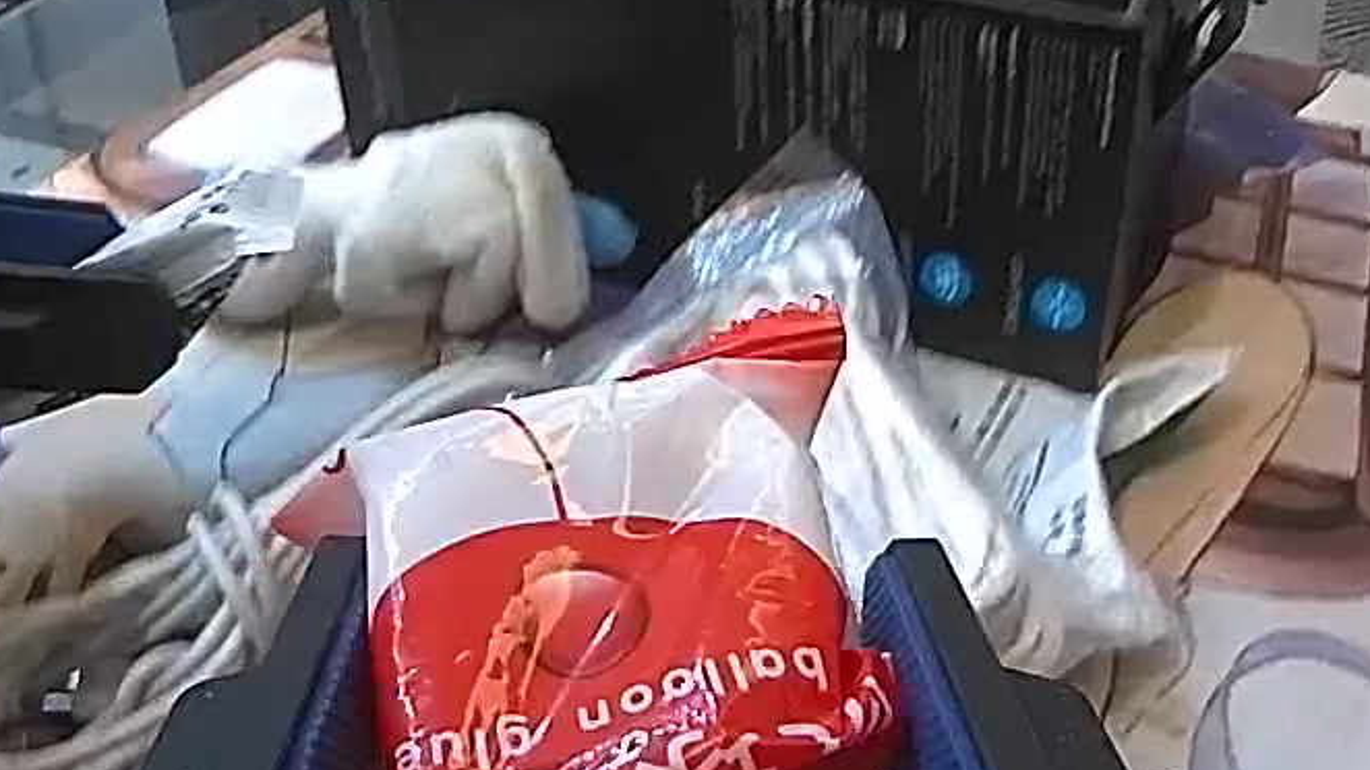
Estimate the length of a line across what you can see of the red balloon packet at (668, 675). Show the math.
Actual span: about 4.0 cm
Edges: (379, 714), (863, 649)
Apparent span = sqrt((863 - 379)^2 + (714 - 649)^2) = 488 px
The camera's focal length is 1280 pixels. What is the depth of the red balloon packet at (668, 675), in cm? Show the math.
Distance = focal length * actual span / apparent span = 1280 * 4.0 / 488 = 10.5 cm
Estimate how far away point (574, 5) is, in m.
0.24
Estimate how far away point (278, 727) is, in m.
0.09
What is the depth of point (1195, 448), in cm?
21.4
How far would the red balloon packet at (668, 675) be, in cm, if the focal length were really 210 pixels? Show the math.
Distance = focal length * actual span / apparent span = 210 * 4.0 / 488 = 1.7 cm
